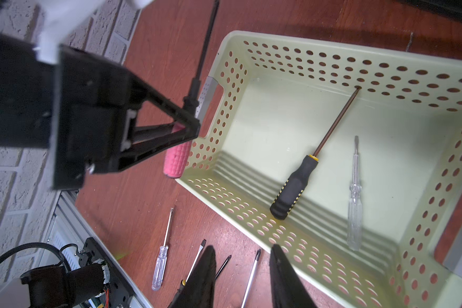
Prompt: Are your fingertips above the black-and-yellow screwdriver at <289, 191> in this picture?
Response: no

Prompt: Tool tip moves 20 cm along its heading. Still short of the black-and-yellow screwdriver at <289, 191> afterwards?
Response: no

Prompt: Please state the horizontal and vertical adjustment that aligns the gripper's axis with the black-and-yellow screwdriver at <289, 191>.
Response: right: 0.057 m and down: 0.056 m

